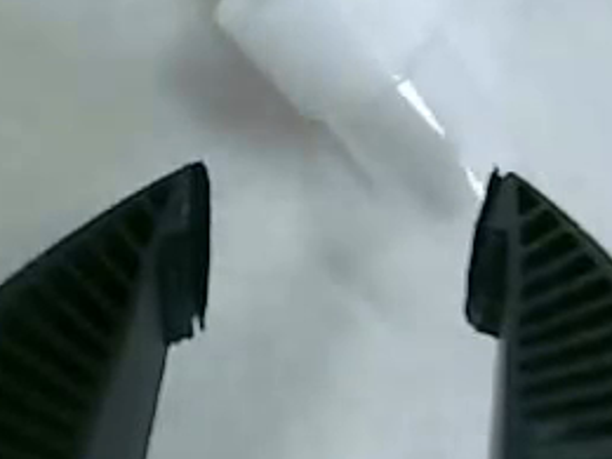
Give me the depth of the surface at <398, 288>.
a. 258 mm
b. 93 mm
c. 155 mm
c

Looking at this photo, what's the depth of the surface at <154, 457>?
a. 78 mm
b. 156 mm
b

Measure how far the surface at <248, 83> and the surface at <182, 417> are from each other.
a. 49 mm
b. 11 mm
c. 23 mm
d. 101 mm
a

